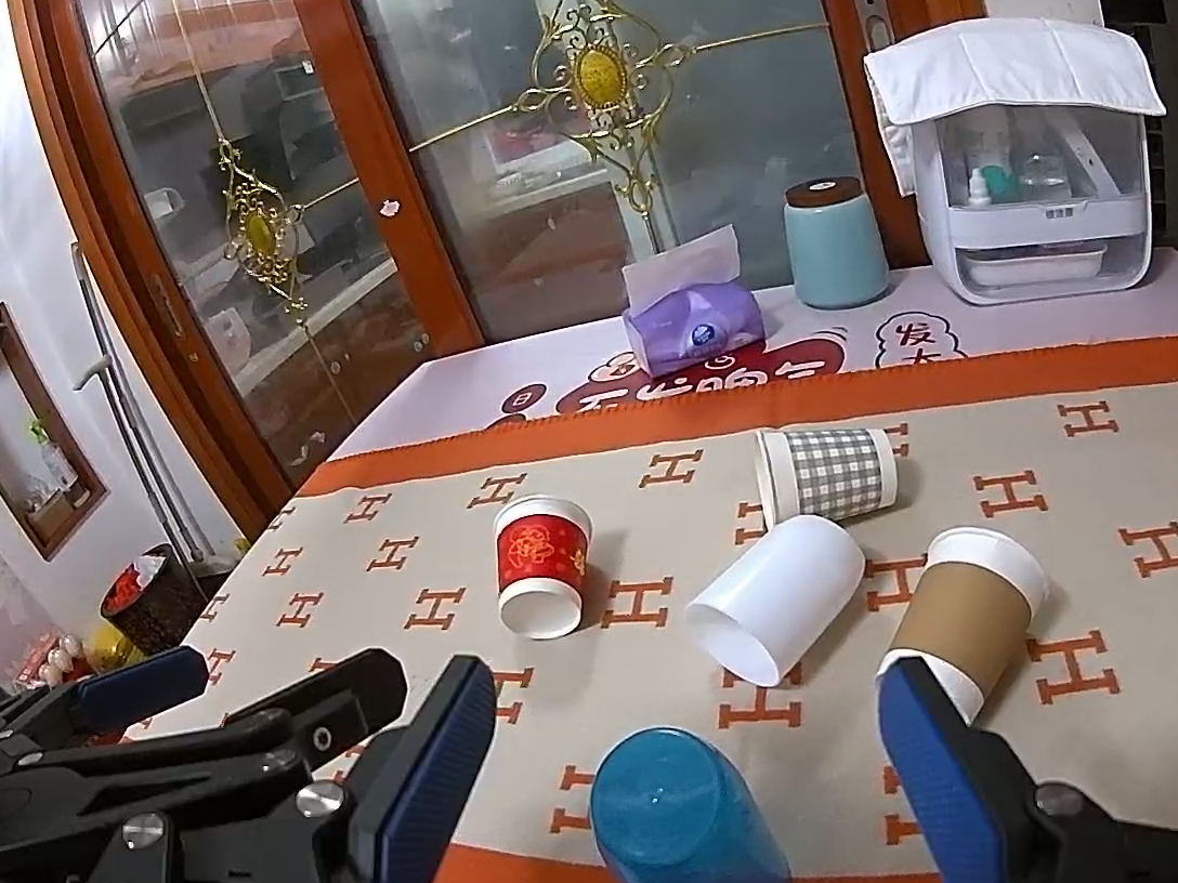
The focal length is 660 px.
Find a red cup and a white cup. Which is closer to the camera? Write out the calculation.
Red cup: pixel (541, 563), depth ≈ 41.9 cm
White cup: pixel (777, 595), depth ≈ 34.5 cm
Depths: 34.5 < 41.9
Closer: white cup
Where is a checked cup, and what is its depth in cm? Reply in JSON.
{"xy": [826, 473], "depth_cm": 41.6}
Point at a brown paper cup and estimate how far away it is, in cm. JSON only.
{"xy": [969, 611], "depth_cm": 28.9}
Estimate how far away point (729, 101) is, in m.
0.742
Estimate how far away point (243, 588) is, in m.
0.610
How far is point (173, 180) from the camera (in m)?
0.921
